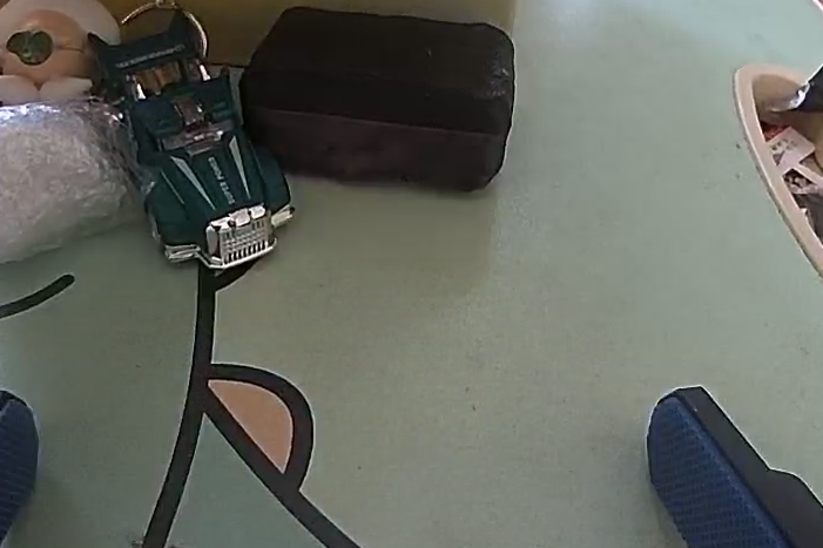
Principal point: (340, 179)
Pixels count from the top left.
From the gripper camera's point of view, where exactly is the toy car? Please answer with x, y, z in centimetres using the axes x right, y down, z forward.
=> (-2.5, 0.2, 14.4)
